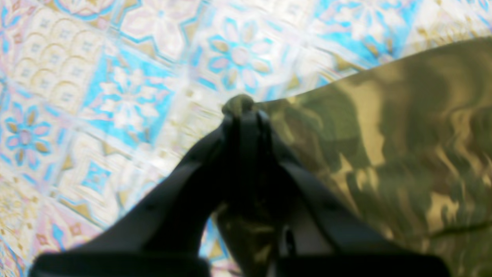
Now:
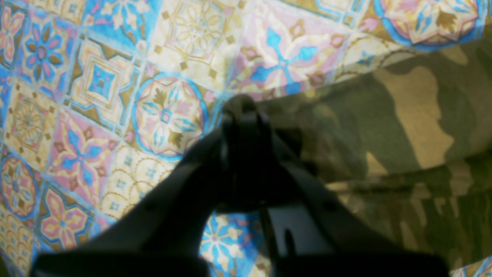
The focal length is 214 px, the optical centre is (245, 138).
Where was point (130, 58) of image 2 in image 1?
[131, 158]
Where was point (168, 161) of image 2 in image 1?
hidden
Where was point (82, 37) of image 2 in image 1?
[76, 129]
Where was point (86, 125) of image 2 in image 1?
[75, 218]
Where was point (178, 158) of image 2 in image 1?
hidden
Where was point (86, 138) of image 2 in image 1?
[74, 232]
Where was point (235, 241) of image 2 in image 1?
out of view
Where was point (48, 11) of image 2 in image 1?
[36, 95]
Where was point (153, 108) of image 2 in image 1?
hidden
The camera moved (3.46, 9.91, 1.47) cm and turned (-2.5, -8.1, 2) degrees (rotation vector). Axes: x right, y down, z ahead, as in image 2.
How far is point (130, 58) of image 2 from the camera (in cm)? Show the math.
Match in image 1: (131, 158)
Lens distortion: small
With the camera's turn undone = (131, 158) rotated by (2.5, 8.1, -2) degrees = (168, 151)
Shift in y = 151 - 58 = 93 px
Pixels from centre = 151 - 138 = 13 px
Depth = (focal length * move down - pixels from centre * move ahead) / shift = (214 * 9.91 - 13 * 1.47) / 93 = (2120.74 - 19.11) / 93 = 2101.63 / 93 = 22.6 cm
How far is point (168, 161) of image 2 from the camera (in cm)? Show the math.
Match in image 1: hidden, so can't triangulate
Depth ≈ 22.0 cm
